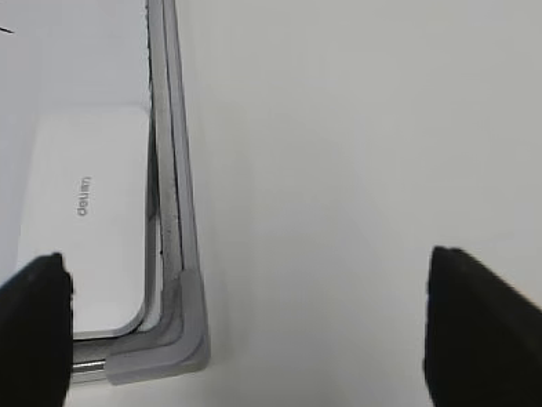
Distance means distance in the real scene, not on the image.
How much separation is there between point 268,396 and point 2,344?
10.26 inches

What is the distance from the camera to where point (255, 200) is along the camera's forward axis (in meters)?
0.398

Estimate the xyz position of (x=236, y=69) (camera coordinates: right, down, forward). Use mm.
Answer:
(-23, -91, 453)

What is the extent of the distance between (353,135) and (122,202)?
0.157 m

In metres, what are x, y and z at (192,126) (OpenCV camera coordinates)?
(-0.050, -0.049, 0.427)

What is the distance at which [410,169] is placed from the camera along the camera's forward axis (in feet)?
1.348

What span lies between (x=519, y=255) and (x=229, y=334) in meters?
0.164

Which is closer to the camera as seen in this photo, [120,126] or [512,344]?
[512,344]

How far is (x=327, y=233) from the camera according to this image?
38.6 centimetres

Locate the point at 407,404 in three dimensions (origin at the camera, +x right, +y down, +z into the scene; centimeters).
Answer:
(6.5, 9.6, 33.7)

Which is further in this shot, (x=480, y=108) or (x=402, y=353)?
(x=480, y=108)

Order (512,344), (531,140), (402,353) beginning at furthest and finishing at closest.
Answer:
(531,140)
(402,353)
(512,344)

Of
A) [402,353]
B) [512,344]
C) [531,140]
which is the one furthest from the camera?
[531,140]

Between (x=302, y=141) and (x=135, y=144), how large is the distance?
0.109 meters

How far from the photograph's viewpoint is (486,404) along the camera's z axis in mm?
97

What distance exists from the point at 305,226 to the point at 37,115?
18.3 cm

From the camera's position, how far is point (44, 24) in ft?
1.536

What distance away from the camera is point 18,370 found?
9.7 centimetres

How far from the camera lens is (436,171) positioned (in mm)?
410

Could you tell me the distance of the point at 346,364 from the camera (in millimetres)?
347

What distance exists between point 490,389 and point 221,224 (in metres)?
0.300

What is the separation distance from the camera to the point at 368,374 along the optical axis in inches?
13.55

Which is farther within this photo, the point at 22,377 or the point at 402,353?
the point at 402,353
